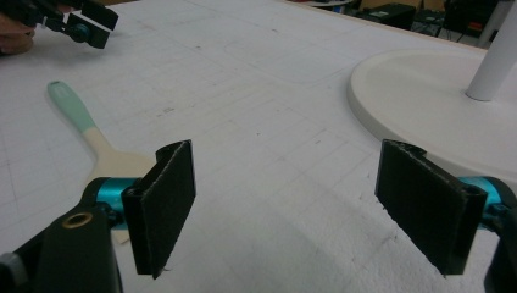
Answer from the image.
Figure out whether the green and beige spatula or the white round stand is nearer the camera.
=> the green and beige spatula
